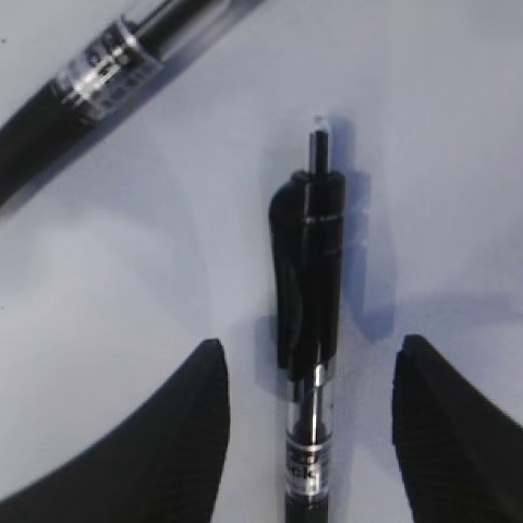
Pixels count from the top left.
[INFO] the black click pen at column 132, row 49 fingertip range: 7 centimetres.
